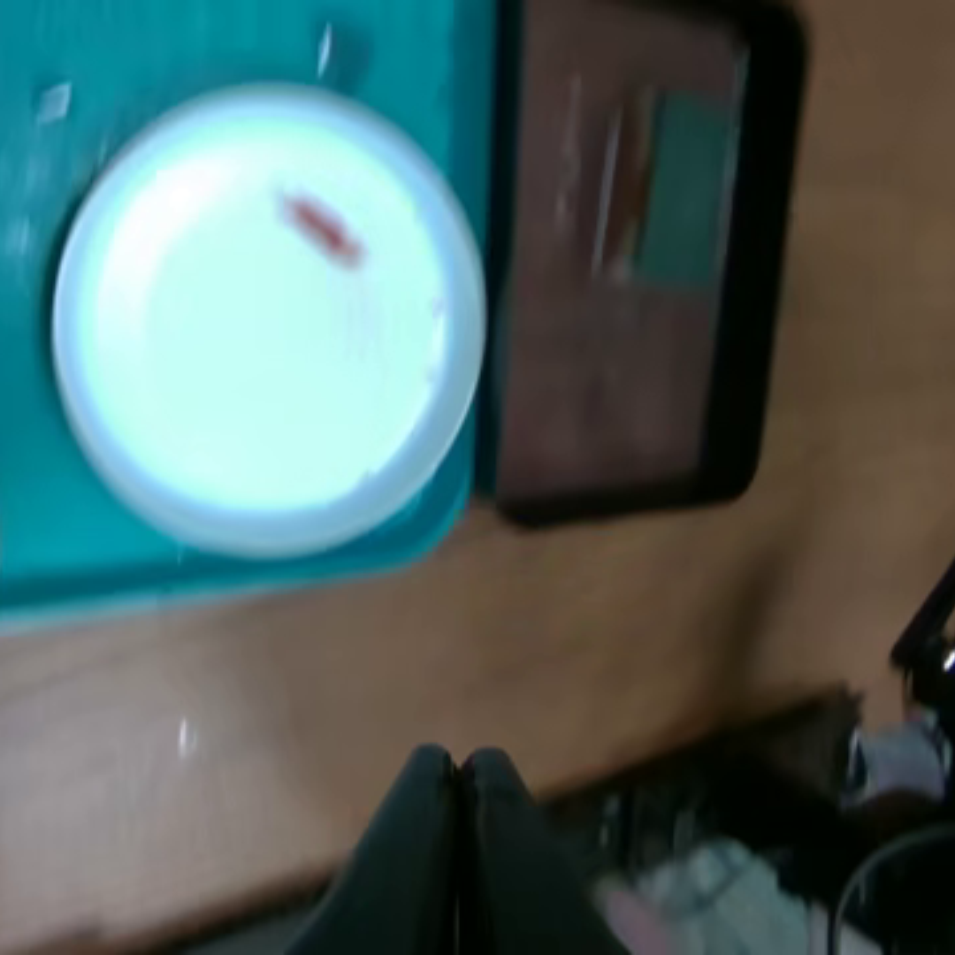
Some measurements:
Q: Say the white plate at (269,303) slides left. Does it end up farther from the gripper? Reply YES or NO.
A: YES
Q: Suppose the gripper extends 220 mm forward. Do the fingertips end up short of the point level with the white plate at (269,303)? Reply YES or NO.
A: YES
